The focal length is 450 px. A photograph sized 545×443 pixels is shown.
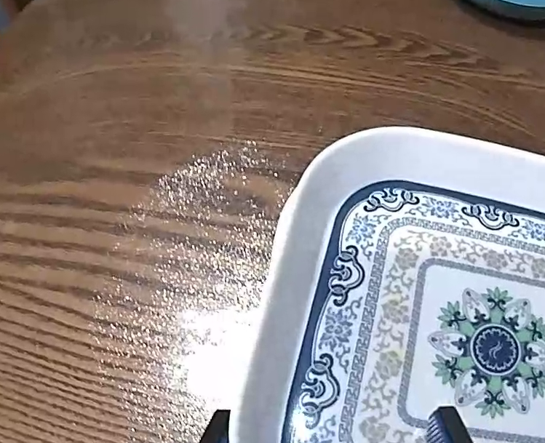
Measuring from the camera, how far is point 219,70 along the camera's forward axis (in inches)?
9.48

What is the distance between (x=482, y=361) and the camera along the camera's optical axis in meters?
0.119

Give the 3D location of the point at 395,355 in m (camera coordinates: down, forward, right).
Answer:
(0.039, 0.123, 0.036)

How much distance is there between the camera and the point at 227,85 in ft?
0.762

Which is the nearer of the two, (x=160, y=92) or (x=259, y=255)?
(x=259, y=255)

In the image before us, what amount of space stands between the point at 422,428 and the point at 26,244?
0.607ft

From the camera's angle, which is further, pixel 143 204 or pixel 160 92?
pixel 160 92

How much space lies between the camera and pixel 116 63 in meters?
0.260

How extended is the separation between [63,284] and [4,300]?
0.112ft

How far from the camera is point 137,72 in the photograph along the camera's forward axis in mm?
251

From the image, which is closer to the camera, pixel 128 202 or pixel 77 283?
pixel 77 283

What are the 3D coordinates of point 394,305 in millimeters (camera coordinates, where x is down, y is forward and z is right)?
(26, 132, 37)

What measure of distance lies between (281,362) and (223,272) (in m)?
0.057

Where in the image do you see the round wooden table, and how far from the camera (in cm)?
(84, 238), 18.6 cm

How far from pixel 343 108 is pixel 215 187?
75 millimetres

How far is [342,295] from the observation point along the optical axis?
0.135m

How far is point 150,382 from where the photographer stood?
148 mm

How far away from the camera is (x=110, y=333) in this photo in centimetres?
16.0
